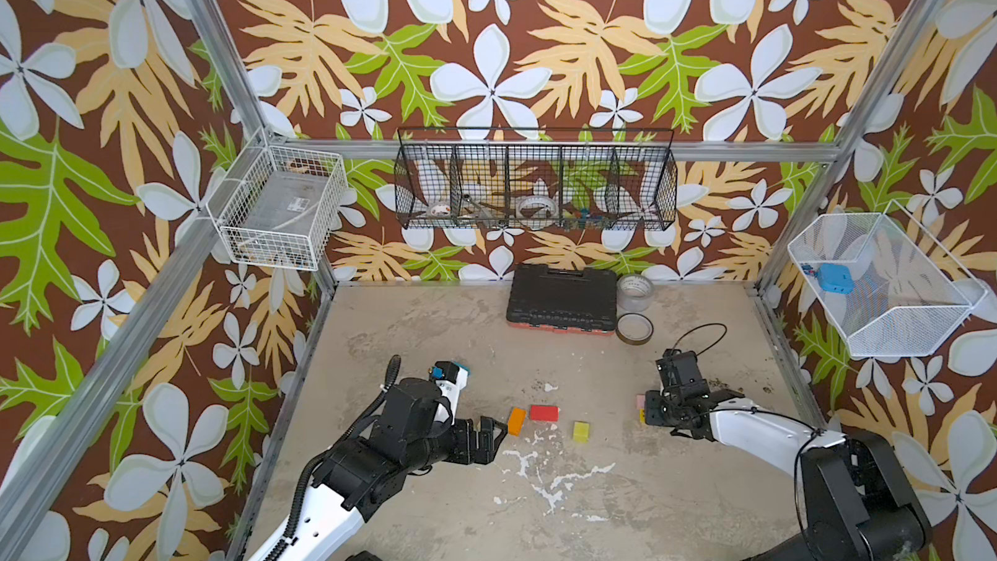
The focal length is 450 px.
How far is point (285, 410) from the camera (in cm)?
104.6
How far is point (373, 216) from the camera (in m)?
1.10
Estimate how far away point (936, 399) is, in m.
0.73
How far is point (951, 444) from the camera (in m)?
0.71
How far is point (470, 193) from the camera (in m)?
1.01
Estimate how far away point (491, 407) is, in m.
0.99
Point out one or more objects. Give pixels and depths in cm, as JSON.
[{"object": "white wire basket", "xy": [279, 205], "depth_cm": 87.8}, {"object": "black wire basket", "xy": [471, 177], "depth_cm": 99.1}, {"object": "black tool case", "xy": [541, 297], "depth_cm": 114.9}, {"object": "white tape roll in basket", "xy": [530, 205], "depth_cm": 100.2}, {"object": "brown tape roll", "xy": [632, 328], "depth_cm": 112.0}, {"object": "blue object in basket", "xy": [834, 277], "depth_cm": 87.3}]
